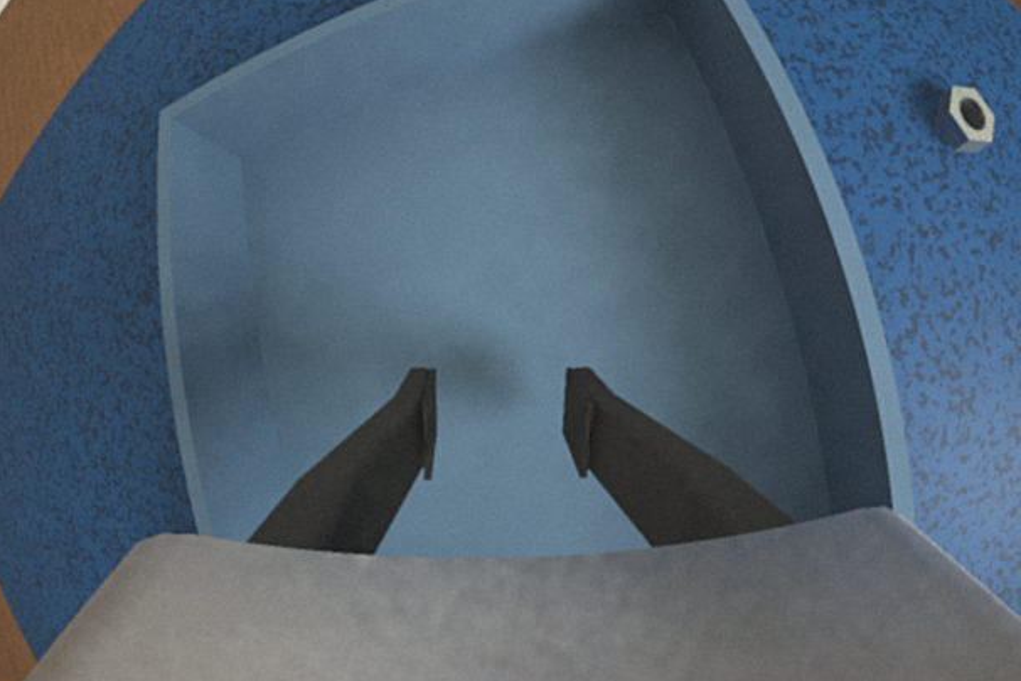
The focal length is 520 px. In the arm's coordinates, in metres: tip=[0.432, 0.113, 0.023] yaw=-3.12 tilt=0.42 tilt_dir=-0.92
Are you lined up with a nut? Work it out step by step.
Nut: at (972, 115)
Where the gripper would land: (515, 397)
Offset right in the picture ≈ 0.214 m
Offset up in the picture ≈ 0.109 m
Picture right, in the arm's axes = (cos(yaw), sin(yaw)) = (cos(-3.12), sin(-3.12)) = (-1.000, -0.022)
Picture up, in the arm's axes = (-sin(yaw), cos(yaw)) = (0.022, -1.000)
Move = offset right · picture right + offset up · picture up = 0.214 · (-1.000, -0.022) + 0.109 · (0.022, -1.000) = (-0.212, -0.114) m
New position = tip + move = (0.432, 0.113) + (-0.212, -0.114) = (0.220, -0.001) m
Length of the move = √((-0.212)² + (-0.114)²) = 0.241 m
Lined up (within 0.02 m)? 0.241 ≥ 0.02, so no
